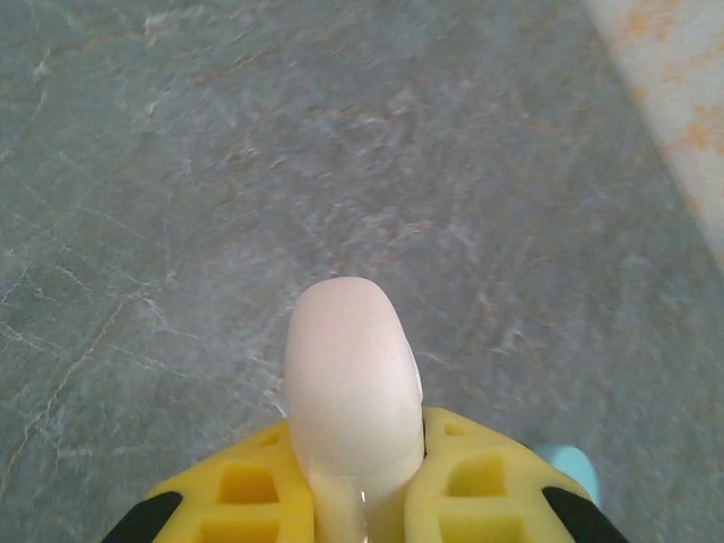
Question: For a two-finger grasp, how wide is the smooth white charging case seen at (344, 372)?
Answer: Roughly 0.022m.

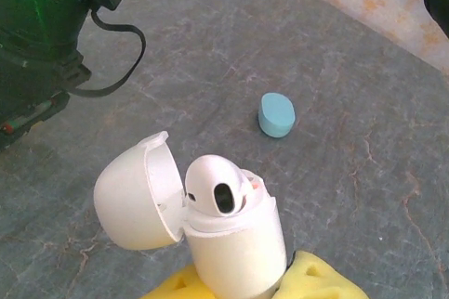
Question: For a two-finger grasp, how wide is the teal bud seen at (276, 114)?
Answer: Roughly 0.043m.

